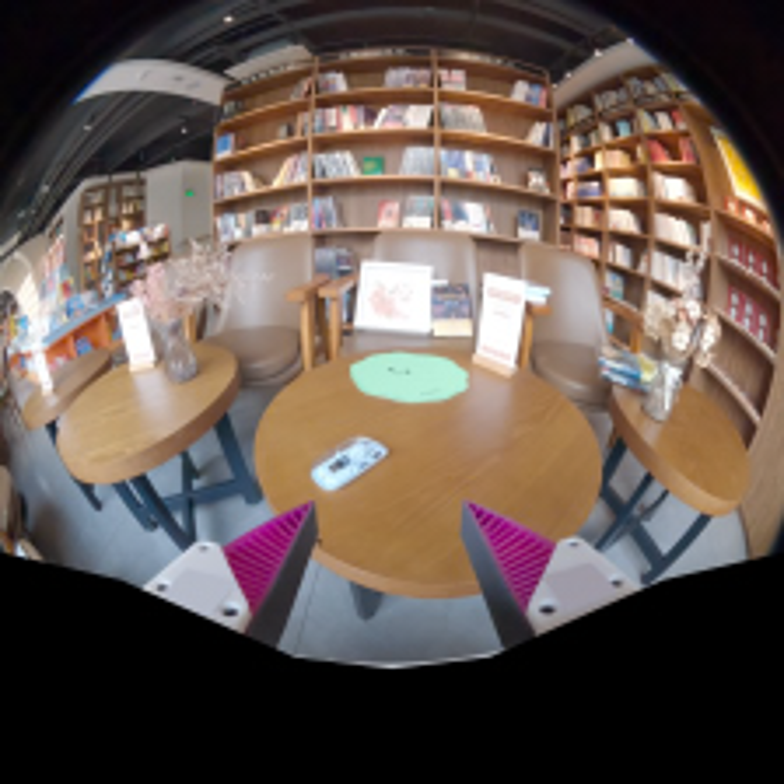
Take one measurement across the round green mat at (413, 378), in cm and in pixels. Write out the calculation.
Actual span ≈ 24.7 cm
Opposite edges: (351, 378), (467, 378)
Span in the image = 467 - 351 = 116 px
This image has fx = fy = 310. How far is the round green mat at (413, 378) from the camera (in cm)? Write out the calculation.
Distance from the camera = focal length * actual span / span in the image = 310 * 24.7 / 116 = 66.0 cm
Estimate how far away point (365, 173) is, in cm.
182.4
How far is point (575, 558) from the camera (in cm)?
8.3
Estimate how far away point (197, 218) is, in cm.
476.7
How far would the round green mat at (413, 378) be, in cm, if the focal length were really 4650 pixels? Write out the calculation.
Distance from the camera = focal length * actual span / span in the image = 4650 * 24.7 / 116 = 990.1 cm
